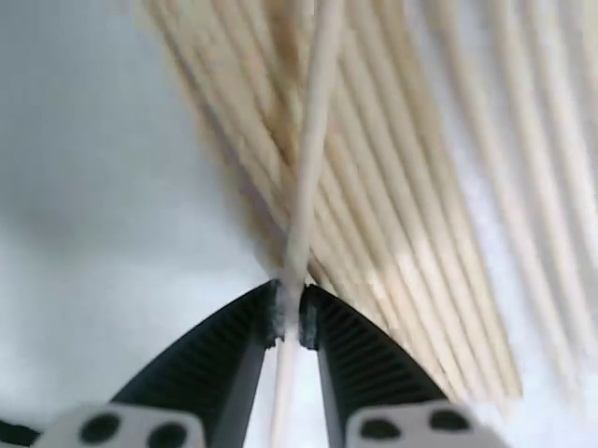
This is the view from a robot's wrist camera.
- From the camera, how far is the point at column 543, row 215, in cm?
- 12 cm
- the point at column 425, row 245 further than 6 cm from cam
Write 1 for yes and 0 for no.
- 1
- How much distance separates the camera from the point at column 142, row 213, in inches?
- 5 in
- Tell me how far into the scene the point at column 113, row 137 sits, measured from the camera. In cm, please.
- 12 cm
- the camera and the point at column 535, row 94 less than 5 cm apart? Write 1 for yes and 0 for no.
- 0
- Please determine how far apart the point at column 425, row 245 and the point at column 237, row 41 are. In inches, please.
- 3 in
